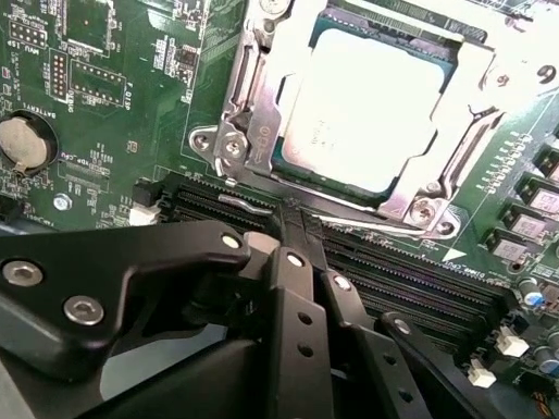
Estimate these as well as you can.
(1) Is the cpu too wide to fit between the fingers when they open to 6 centimetres? Yes or no?
Solution: No.
(2) From the camera's view, compared with the green board at x=77, y=65, is the cpu right or left?
Solution: Right.
